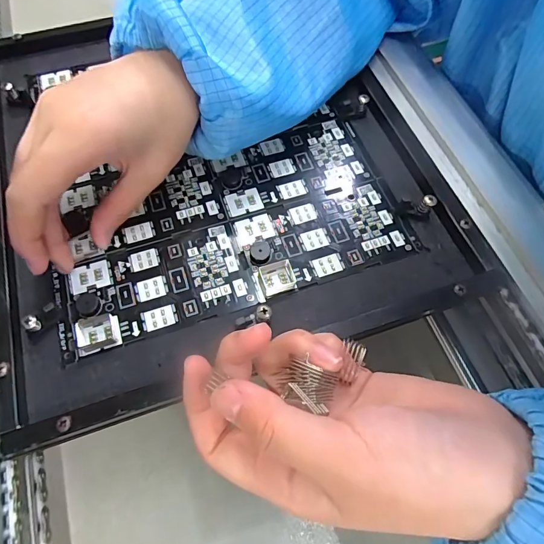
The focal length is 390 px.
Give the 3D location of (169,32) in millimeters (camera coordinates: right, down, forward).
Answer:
(-47, -111, 178)

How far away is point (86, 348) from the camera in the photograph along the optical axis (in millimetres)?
204

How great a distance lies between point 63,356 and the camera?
201mm

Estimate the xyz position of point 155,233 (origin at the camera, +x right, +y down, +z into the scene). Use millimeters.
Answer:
(-71, -23, 234)

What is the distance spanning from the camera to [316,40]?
242 mm

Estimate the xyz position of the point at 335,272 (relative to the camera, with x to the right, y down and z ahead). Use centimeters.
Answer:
(3.6, 0.0, 22.8)

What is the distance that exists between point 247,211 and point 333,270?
64mm

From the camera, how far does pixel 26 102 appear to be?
269 mm

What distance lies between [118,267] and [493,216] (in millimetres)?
224

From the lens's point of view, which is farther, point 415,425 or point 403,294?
point 403,294

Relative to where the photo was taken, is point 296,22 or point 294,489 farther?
point 296,22

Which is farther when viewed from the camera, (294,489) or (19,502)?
(19,502)

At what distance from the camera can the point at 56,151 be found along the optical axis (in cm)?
16.3

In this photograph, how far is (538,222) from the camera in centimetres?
24.6

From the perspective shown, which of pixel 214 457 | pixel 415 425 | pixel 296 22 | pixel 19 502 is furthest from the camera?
pixel 296 22

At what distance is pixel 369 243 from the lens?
237 mm

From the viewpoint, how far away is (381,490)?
12.2 cm

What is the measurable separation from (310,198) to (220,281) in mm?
79

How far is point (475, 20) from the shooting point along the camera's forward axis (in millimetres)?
248

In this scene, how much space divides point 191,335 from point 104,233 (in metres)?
0.08

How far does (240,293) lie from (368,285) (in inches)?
2.82

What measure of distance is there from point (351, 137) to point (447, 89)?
8.4cm

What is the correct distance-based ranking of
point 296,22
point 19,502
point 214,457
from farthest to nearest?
1. point 296,22
2. point 19,502
3. point 214,457
